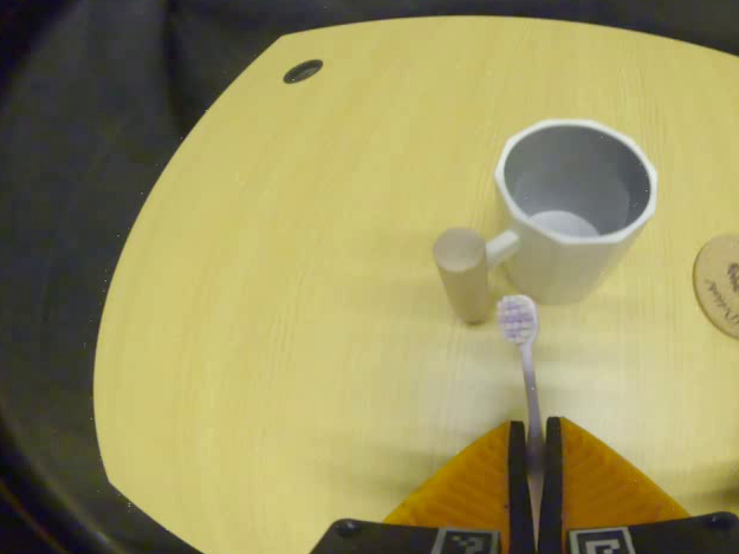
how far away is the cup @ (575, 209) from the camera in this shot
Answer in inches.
9.5
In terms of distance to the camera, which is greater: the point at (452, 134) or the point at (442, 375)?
point at (452, 134)
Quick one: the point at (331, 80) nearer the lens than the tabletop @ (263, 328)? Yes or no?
No
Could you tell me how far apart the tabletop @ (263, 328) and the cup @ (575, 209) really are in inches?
10.6
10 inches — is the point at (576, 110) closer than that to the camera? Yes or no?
No
